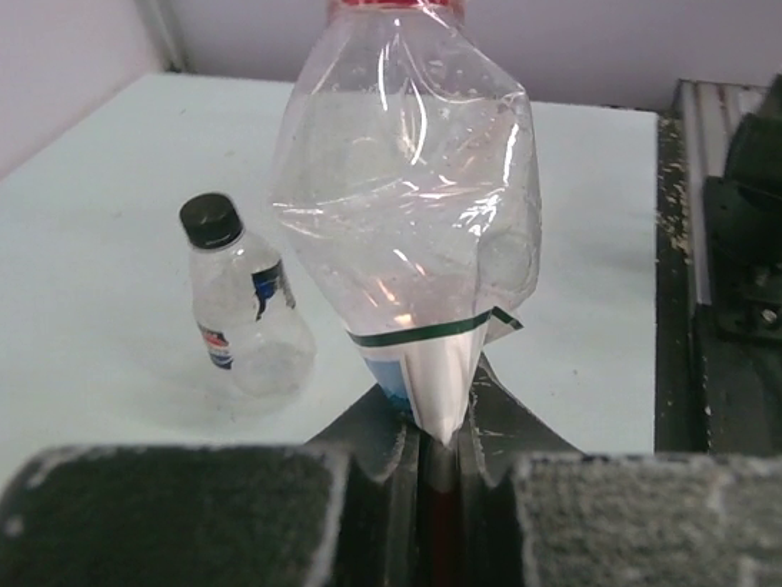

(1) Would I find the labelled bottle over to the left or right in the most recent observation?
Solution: Left
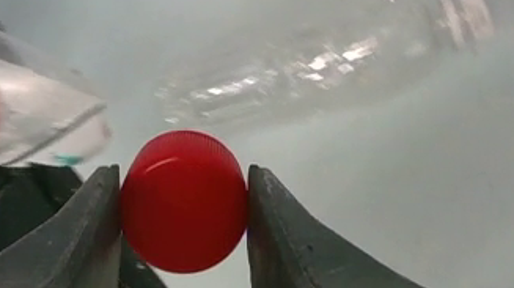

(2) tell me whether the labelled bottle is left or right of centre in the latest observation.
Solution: Right
